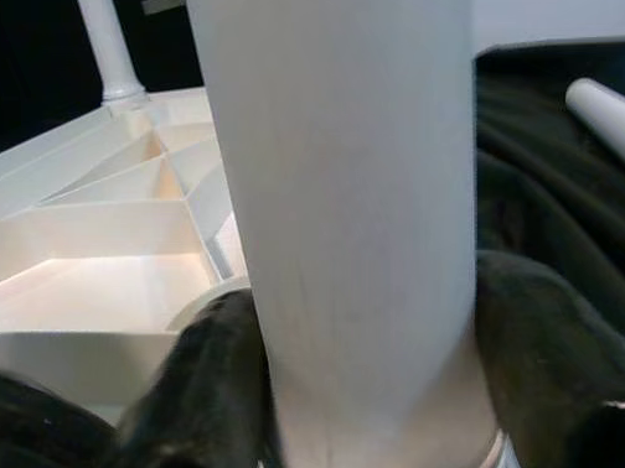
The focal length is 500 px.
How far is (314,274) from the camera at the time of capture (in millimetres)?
67

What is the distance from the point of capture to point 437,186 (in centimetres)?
6.4

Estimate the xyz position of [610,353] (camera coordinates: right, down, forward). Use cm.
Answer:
(3.7, 1.5, 6.2)

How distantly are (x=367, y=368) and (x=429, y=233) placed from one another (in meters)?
0.021

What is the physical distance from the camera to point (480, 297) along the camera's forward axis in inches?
3.09

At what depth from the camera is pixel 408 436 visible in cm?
7.6

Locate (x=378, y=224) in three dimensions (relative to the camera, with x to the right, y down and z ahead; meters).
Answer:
(0.008, -0.001, 0.064)

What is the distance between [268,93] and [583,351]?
2.00 inches

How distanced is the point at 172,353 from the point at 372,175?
1.60 inches

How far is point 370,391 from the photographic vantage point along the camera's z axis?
2.89 inches

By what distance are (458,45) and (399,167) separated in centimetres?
1.6

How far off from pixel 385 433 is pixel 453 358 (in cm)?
1.5

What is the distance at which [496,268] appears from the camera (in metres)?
0.083

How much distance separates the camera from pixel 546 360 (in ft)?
0.214

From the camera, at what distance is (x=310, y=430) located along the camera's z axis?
78 mm

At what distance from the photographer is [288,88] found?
5.9 cm

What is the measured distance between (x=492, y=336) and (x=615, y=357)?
0.67 inches

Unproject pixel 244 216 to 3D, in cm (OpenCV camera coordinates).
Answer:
(-0.9, -0.2, 7.0)
